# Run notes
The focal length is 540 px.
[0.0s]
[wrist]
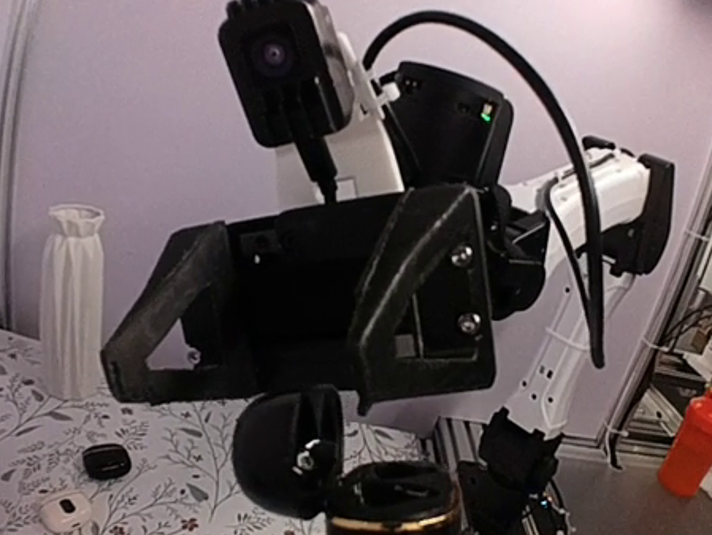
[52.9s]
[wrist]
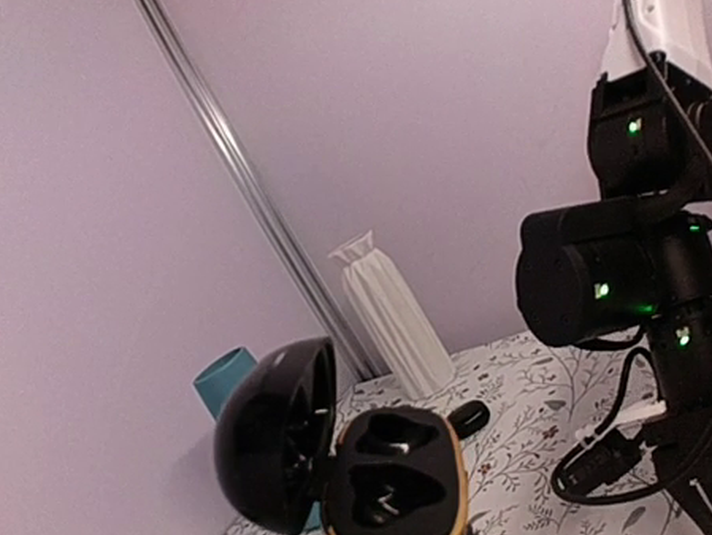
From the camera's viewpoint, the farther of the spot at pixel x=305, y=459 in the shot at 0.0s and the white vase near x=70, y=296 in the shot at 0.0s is the white vase near x=70, y=296 in the shot at 0.0s.
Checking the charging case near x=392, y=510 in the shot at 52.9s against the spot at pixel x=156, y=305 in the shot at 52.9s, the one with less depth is the charging case near x=392, y=510 in the shot at 52.9s.
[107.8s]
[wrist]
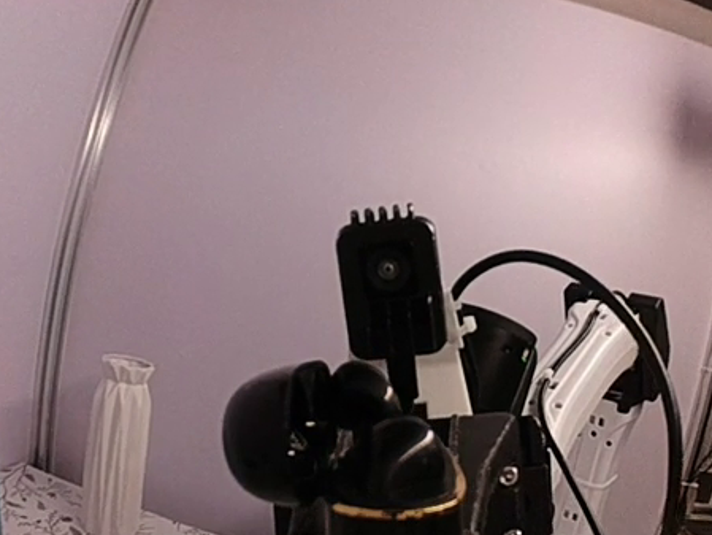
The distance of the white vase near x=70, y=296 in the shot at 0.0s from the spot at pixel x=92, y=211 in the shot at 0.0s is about 4.2 in.
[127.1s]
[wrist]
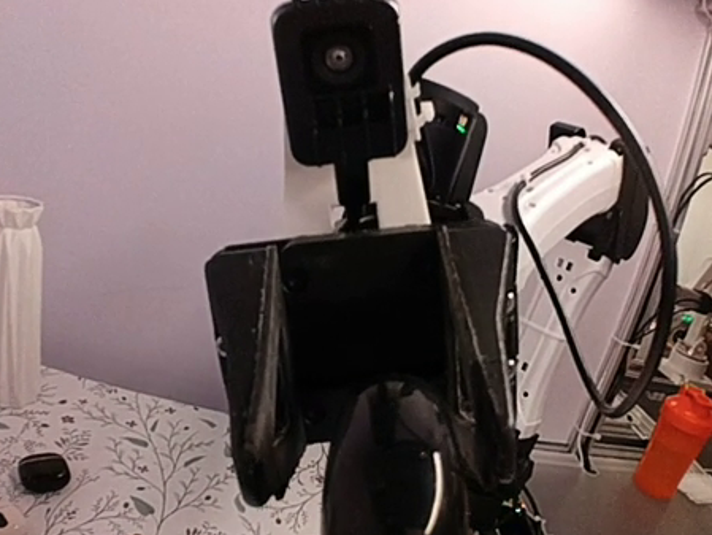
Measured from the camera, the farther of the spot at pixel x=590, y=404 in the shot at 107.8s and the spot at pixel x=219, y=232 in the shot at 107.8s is the spot at pixel x=219, y=232 in the shot at 107.8s.
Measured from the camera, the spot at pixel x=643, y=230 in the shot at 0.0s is 17.8 in away.
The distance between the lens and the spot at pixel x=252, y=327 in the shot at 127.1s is 5.0 in.
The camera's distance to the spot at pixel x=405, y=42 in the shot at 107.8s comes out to 30.7 in.
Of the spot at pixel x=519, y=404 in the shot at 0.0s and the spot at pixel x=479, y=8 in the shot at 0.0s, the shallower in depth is the spot at pixel x=519, y=404 in the shot at 0.0s.
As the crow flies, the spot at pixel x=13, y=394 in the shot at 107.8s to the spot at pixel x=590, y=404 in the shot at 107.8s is 31.2 in.
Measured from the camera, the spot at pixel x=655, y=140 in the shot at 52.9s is 9.9 in away.
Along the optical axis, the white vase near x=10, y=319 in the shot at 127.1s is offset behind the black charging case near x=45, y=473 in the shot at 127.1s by 2.9 in.
